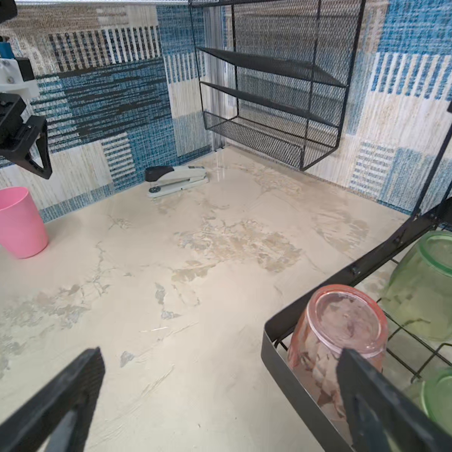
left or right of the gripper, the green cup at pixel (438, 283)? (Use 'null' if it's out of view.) right
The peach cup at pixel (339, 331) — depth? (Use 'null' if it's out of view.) 211 millimeters
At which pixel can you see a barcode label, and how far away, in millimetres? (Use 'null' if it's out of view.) null
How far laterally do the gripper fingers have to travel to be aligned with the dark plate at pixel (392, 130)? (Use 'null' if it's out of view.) null
